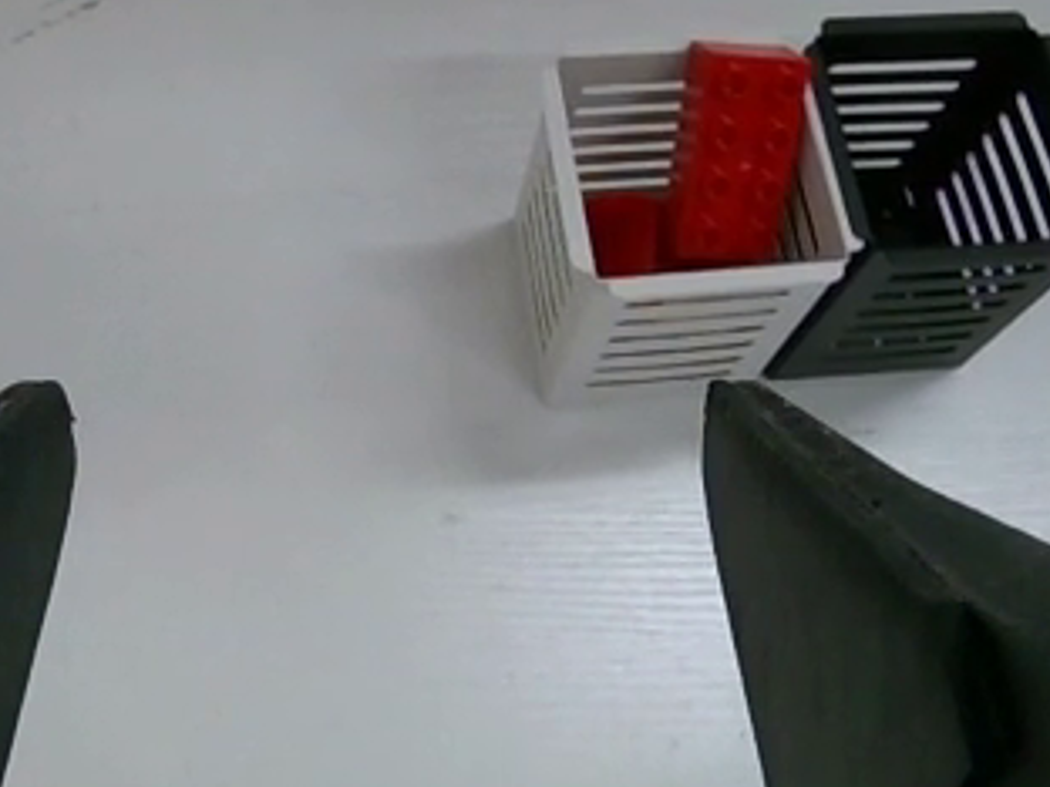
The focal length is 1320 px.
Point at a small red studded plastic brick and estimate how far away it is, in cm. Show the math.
Location: (738, 142)
Edges: (678, 150), (794, 166)
Size in pixels = sqrt((794 - 678)^2 + (166 - 150)^2) = 117 px
Actual size: about 3.6 cm
Distance from the camera = focal length * actual size / size in pixels = 1320 * 3.6 / 117 = 40.6 cm
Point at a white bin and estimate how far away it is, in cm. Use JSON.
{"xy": [657, 331], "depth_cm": 40.6}
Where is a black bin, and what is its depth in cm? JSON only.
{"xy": [977, 186], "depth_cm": 45.7}
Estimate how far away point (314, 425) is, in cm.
45.3
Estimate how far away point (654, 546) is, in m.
0.442
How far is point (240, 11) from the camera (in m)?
0.528
